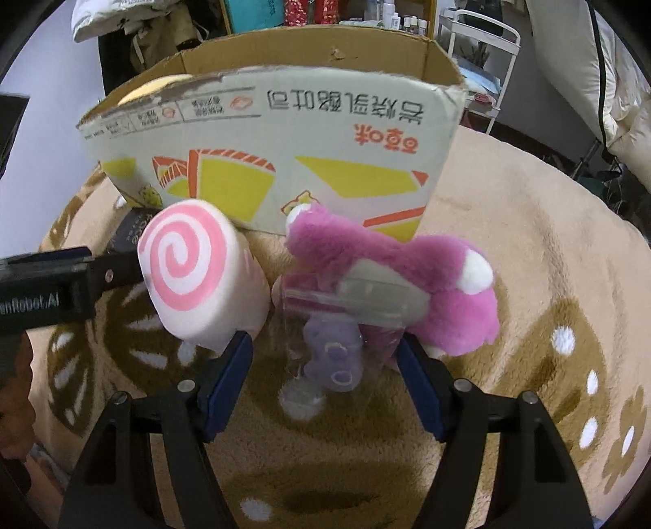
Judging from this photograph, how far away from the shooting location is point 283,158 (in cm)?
10.3

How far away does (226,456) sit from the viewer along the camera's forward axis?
108 millimetres

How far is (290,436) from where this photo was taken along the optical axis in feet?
0.377

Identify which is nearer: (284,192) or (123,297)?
(284,192)

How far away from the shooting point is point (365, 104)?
72 millimetres

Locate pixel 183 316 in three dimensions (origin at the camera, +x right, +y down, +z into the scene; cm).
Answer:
(-5.7, 1.9, 8.9)

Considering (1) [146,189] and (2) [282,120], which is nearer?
(2) [282,120]

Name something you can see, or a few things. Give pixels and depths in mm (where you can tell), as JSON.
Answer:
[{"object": "white rack", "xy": [483, 32]}, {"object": "pink plush bear", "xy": [407, 285], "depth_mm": 101}, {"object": "small purple toy", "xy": [334, 358], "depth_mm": 108}, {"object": "pink-and-white swirl roll cushion", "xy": [195, 277], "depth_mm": 95}, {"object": "beige patterned blanket", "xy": [529, 265], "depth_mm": 149}]

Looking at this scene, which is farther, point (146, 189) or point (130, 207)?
point (130, 207)

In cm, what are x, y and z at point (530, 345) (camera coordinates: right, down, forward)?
(14.1, 5.2, 12.3)

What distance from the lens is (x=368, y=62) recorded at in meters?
0.153

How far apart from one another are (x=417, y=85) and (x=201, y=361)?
171 mm

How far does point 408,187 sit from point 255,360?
0.396 feet

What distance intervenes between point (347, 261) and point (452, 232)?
0.341 feet

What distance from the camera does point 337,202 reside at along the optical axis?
0.121m

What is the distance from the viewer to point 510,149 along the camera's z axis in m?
0.221

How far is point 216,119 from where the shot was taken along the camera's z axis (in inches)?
3.44

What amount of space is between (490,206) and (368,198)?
0.137m
